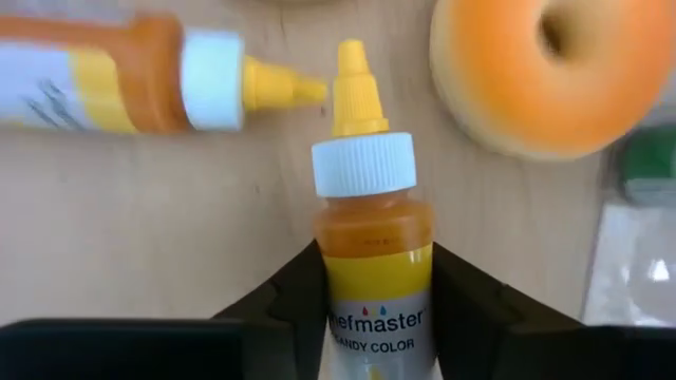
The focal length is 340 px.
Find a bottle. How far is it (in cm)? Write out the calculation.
Pixel: (374, 223)
Opposite edges: (323, 211), (430, 209)
Span in pixels = sqrt((430 - 323)**2 + (211 - 209)**2) = 107 px
Physical span ~ 2.7 cm
Distance = focal length * physical span / span in pixels = 340 * 2.7 / 107 = 8.6 cm
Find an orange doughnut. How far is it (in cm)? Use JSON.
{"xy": [550, 68], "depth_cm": 10.8}
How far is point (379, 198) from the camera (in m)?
0.08
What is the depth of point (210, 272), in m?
0.12
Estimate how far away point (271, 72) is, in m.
0.10
